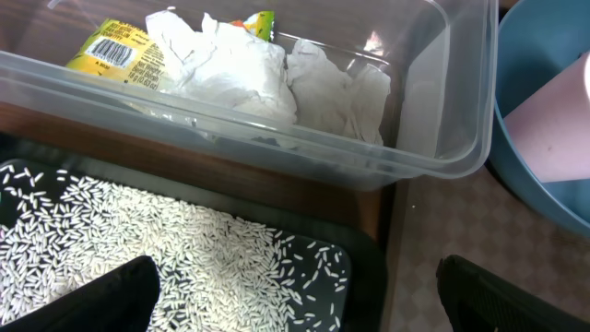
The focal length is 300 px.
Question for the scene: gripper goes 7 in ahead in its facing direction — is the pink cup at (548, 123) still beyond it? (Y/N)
N.

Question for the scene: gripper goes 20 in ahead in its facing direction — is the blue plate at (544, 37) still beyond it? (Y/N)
N.

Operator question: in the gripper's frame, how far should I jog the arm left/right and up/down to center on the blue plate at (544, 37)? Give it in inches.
right by 8.3 and up by 2.3

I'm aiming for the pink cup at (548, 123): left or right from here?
right

